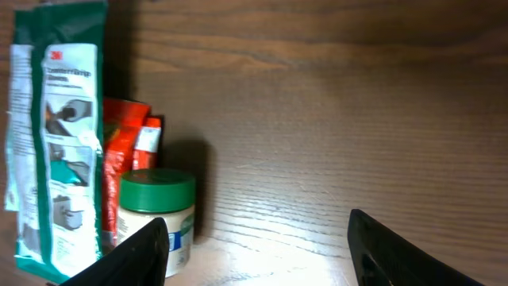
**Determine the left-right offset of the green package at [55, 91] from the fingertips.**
For the green package at [55, 91]: 18.7 centimeters to the left.

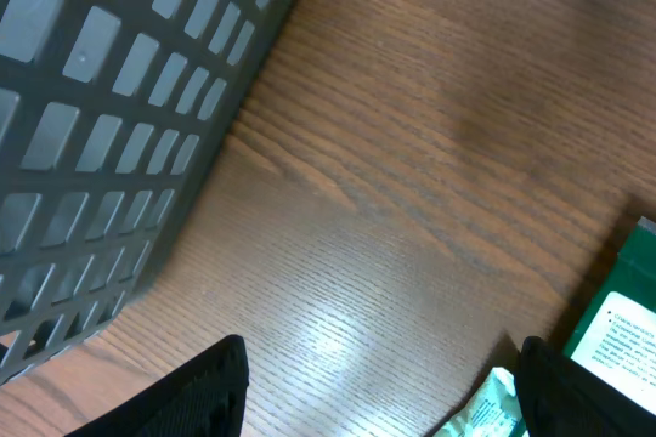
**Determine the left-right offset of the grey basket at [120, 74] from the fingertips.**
For the grey basket at [120, 74]: 10.2 centimeters to the left.

